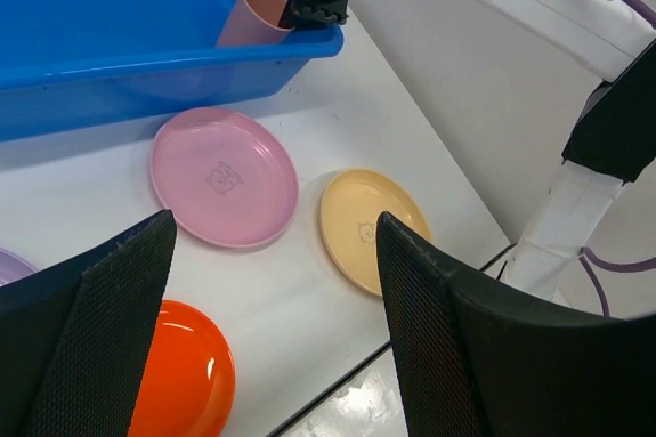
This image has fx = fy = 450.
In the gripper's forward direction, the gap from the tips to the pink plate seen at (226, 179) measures 27.2 cm.
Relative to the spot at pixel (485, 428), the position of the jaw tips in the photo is higher.
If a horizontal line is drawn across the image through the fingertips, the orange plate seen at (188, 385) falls below it.
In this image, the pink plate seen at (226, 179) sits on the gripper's left.
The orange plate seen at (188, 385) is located 35.3 cm from the end effector's fingertips.
